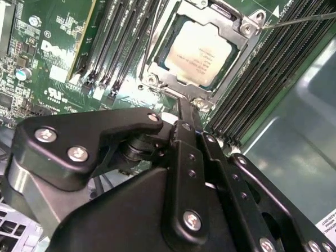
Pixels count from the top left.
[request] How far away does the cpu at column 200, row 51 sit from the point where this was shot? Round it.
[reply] Approximately 7 inches
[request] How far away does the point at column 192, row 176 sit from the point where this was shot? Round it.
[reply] Approximately 3 inches
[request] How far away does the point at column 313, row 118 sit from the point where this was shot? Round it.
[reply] Approximately 7 inches
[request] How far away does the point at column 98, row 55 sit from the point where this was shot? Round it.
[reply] Approximately 7 inches
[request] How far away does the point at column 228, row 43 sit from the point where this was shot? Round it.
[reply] Approximately 7 inches
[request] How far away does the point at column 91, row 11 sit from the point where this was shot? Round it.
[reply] Approximately 5 inches
